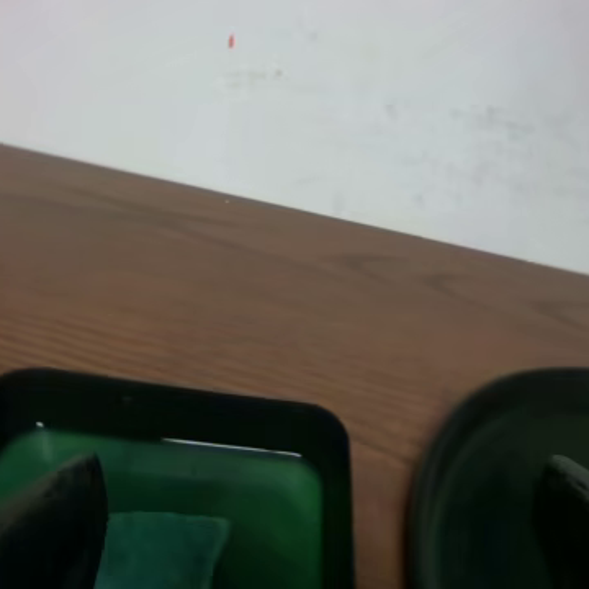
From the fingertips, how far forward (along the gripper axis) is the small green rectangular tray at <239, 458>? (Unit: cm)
16.1
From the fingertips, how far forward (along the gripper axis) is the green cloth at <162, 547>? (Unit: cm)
9.0
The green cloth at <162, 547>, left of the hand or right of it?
left
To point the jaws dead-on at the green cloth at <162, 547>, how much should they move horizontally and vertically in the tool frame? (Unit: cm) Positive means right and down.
[-6.9, 13.0]
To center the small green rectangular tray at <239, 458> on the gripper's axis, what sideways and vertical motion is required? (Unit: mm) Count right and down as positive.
[-46, 145]
